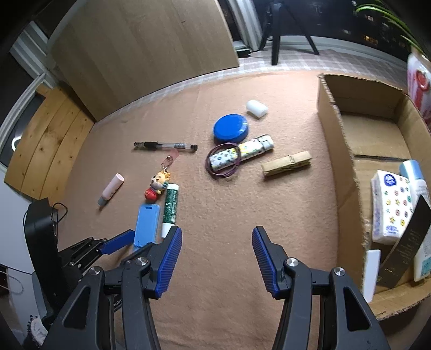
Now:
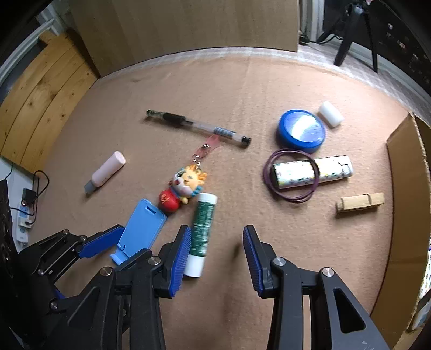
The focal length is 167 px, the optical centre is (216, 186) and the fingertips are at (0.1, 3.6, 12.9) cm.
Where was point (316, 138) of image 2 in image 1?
[238, 130]
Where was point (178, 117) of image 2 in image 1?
[153, 143]
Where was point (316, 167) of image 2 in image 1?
[238, 149]
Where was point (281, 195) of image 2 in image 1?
[216, 175]
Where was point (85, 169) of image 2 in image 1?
[96, 191]
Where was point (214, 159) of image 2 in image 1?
[176, 164]
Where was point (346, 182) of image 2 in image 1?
[272, 153]
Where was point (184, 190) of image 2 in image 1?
[157, 185]
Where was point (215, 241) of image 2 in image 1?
[179, 213]
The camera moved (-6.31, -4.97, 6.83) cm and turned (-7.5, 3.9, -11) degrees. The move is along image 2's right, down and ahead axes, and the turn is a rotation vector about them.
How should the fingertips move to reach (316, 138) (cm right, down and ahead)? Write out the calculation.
Same point in image 1: (238, 130)
Lens distortion: too large to triangulate
Depth by eye ~ 13.4 cm
Right of the camera ~ 9.6 cm
Down from the camera ~ -4.7 cm
From the fingertips = (right, down, depth) - fingertips = (9.6, -4.7, 13.4) - (0.1, 3.6, 12.9) = (9.5, -8.3, 0.5) cm
Is that point where the fingertips would close? no
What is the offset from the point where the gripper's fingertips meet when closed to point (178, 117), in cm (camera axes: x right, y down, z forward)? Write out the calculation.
Same point in image 1: (153, 143)
Lens distortion: too large to triangulate
Depth by eye ~ 18.0 cm
Right of the camera ~ -4.4 cm
Down from the camera ~ -8.1 cm
From the fingertips = (right, down, depth) - fingertips = (-4.4, -8.1, 18.0) - (0.1, 3.6, 12.9) = (-4.5, -11.7, 5.1) cm
Is that point where the fingertips would close? no
